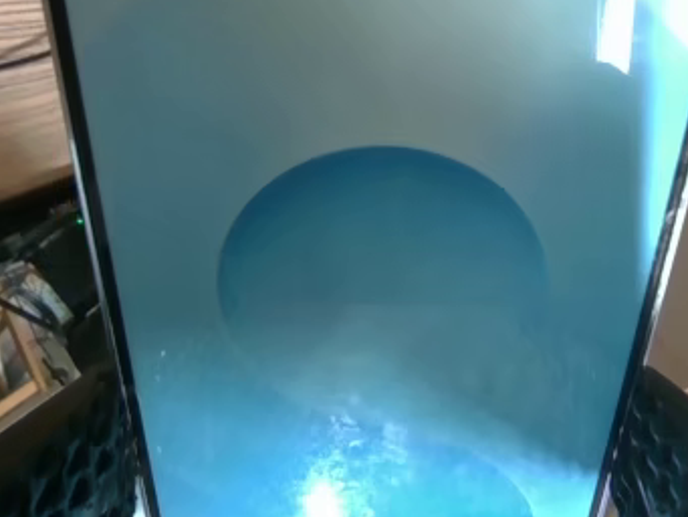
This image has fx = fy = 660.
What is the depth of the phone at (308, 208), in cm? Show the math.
Real span ≈ 7.1 cm
Opposite edges: (83, 208), (682, 208)
Span in the image = 682 - 83 = 599 px
Depth = focal length × real span / span in the image = 660 × 7.1 / 599 = 7.8 cm
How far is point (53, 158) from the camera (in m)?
0.475
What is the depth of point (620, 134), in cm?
7.3
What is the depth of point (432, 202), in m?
0.077
